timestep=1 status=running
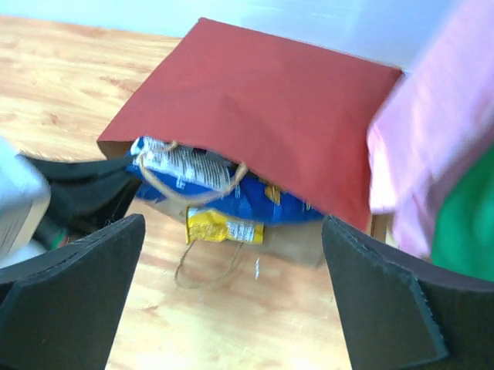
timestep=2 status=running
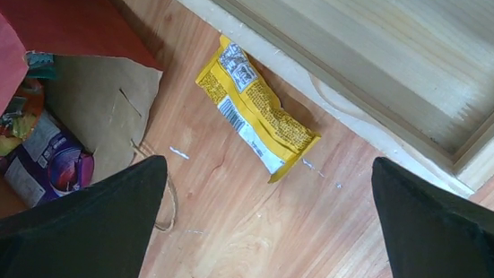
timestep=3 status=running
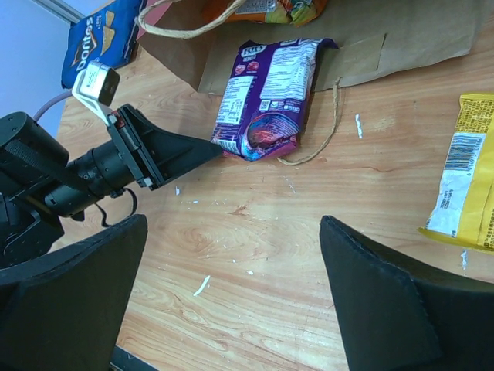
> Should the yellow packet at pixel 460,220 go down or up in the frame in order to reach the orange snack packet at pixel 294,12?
up
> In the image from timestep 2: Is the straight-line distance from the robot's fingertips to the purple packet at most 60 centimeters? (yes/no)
yes
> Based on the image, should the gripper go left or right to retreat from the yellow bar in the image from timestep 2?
right
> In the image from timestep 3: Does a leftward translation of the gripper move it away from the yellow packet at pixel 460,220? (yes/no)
yes
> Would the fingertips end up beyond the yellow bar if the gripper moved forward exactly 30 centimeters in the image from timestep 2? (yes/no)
yes
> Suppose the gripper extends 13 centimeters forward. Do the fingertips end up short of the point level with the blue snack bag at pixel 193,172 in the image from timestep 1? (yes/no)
no
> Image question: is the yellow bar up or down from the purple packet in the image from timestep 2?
up
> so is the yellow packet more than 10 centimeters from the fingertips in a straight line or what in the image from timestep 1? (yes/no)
yes
